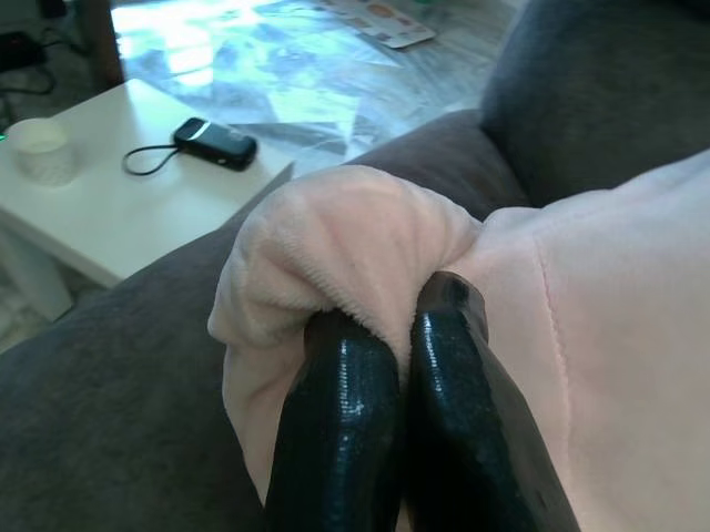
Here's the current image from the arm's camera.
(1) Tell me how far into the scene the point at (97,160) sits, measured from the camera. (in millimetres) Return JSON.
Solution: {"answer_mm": 643}
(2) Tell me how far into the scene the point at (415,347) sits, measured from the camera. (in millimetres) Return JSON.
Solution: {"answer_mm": 66}
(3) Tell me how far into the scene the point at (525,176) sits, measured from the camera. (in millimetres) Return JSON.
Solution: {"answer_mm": 484}
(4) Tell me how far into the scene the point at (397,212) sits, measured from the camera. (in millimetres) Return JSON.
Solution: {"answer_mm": 84}
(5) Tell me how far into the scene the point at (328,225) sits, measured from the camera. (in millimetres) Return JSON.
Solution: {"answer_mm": 76}
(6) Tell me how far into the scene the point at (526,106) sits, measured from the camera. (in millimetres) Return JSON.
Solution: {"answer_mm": 469}
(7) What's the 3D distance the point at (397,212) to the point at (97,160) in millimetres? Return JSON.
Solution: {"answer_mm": 693}
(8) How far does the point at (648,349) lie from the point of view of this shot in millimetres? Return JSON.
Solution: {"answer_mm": 99}
